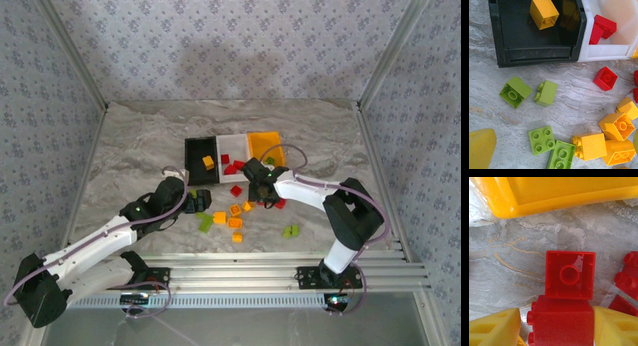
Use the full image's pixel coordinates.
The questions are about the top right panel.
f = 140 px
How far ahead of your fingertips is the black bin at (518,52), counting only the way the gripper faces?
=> Approx. 11.3 cm.
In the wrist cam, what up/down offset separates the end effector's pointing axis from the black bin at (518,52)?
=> Estimate: 3.1 cm up.
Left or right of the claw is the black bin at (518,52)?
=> That's left.
